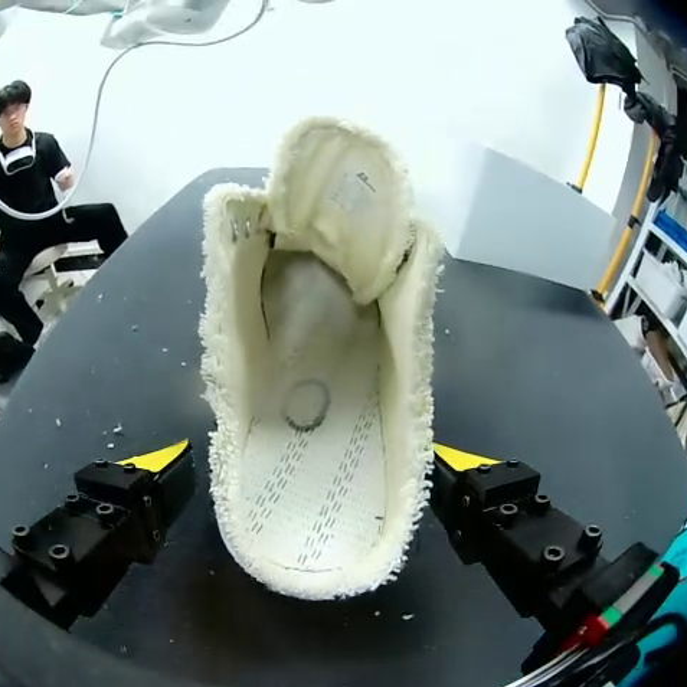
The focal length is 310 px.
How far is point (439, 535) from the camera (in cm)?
11.0
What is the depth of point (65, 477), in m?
0.11
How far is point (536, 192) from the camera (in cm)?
25.1
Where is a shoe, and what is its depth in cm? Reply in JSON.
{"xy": [316, 360], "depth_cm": 17.0}
